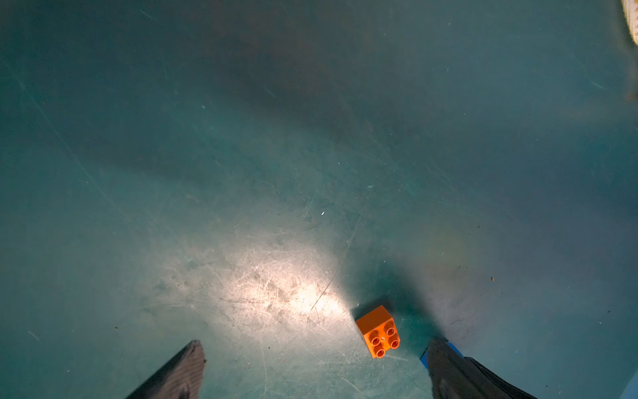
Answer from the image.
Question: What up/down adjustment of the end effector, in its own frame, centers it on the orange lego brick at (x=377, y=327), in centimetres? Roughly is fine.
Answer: 10 cm down.

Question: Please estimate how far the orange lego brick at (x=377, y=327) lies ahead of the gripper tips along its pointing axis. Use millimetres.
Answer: 76 mm.

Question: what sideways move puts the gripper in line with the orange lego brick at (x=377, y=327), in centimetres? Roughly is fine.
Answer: 6 cm right.

